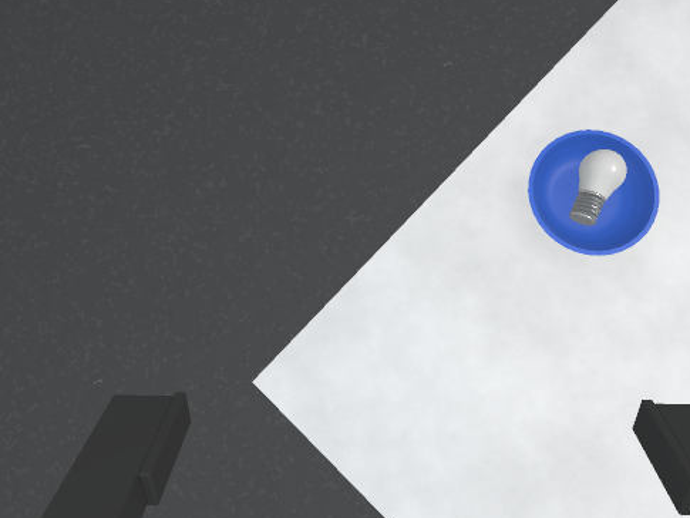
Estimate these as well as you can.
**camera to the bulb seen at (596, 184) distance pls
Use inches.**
about 12.8 inches

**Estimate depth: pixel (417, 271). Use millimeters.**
about 352 millimeters

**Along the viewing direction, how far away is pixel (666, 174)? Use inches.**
about 13.9 inches

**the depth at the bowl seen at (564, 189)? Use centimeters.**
about 35.0 centimeters

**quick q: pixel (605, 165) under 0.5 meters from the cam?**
yes

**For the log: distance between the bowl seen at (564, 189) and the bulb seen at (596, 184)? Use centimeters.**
about 2.8 centimeters

